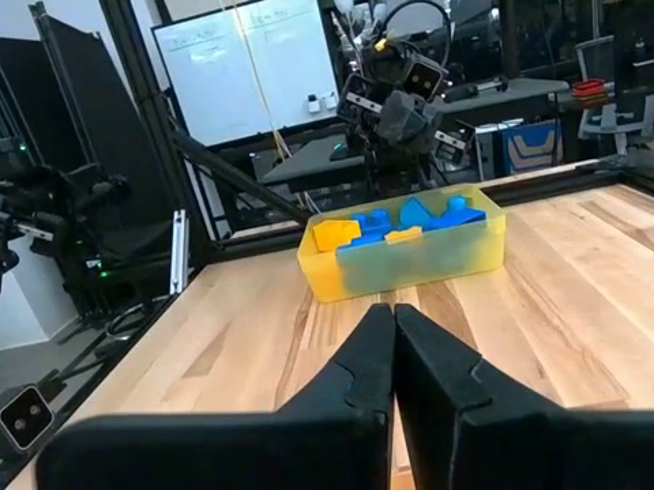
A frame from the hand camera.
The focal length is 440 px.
In camera coordinates, the point at (499, 44) has a depth of 1.6 m.
In camera coordinates, the point at (263, 109) has a depth of 3.9 m.
In camera coordinates, the point at (296, 301) has a depth of 0.6 m.
In camera coordinates, the point at (578, 63) has a depth of 3.4 m.
